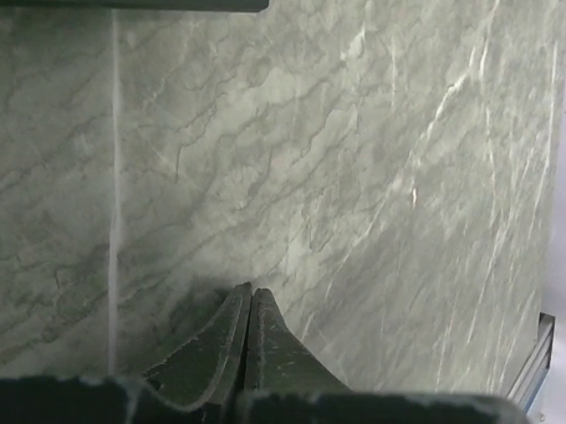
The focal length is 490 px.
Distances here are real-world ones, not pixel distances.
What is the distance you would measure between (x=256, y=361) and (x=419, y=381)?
22.2 cm

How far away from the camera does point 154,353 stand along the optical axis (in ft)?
0.427

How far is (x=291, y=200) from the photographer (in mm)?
163

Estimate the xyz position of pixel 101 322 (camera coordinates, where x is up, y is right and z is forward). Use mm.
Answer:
(-27, -44, 116)

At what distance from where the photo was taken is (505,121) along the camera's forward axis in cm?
31.1

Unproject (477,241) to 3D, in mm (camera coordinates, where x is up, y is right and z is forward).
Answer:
(-19, 123, 310)

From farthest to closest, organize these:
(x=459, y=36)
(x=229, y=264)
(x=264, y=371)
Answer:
(x=459, y=36)
(x=229, y=264)
(x=264, y=371)

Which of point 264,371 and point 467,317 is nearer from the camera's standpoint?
point 264,371

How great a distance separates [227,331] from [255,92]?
2.85 inches

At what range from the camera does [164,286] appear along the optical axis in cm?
12.9

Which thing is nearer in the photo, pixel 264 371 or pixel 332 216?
pixel 264 371

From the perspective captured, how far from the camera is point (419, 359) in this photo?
0.273 meters

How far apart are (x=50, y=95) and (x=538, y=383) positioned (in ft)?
1.961

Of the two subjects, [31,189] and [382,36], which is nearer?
[31,189]

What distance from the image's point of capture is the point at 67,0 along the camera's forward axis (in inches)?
3.07

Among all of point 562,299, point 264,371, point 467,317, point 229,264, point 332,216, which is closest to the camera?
point 264,371

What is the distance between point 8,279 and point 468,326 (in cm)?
30.0

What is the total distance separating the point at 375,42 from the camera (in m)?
0.185

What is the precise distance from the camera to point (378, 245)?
0.214m

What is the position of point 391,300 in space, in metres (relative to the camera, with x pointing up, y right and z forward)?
(-0.042, 0.052, 0.232)

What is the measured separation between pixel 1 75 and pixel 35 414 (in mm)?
81

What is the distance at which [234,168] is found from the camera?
142mm

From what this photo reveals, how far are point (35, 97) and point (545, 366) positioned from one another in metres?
0.614
